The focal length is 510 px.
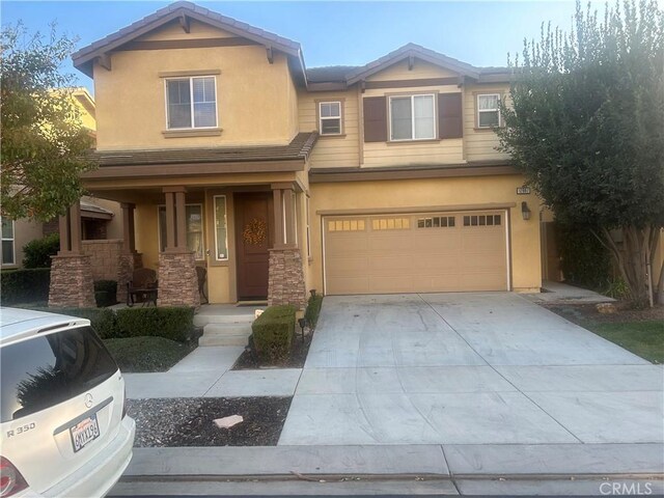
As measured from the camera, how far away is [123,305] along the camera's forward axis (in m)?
12.4

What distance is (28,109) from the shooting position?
6305mm

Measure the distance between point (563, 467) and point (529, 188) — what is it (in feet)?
33.2

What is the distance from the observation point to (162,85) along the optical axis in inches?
480

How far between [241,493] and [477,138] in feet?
39.1

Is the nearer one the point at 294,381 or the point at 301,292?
the point at 294,381

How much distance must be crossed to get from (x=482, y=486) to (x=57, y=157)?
247 inches

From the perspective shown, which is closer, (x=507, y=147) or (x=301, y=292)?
(x=301, y=292)

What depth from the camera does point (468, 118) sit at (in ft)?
45.6

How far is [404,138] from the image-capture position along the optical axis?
13977 mm

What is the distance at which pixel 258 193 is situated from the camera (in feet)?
41.0

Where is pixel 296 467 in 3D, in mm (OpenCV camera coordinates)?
(-317, 1933, 4539)

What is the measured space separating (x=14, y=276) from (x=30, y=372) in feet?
43.8

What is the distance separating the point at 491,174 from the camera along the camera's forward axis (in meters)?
13.5

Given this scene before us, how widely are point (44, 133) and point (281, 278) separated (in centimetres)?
510

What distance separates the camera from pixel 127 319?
9.92 meters

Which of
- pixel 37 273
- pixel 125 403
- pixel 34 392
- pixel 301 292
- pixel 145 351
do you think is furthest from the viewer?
pixel 37 273

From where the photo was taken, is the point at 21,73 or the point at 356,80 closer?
the point at 21,73

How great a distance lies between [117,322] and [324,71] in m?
10.6

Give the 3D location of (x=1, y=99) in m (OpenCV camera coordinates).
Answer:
(-3.96, -1.80, 6.15)

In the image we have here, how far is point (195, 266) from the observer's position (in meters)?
11.9

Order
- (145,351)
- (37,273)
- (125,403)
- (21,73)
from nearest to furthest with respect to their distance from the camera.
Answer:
(125,403), (21,73), (145,351), (37,273)

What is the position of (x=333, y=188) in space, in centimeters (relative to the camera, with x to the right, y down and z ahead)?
(4, -165, 1395)
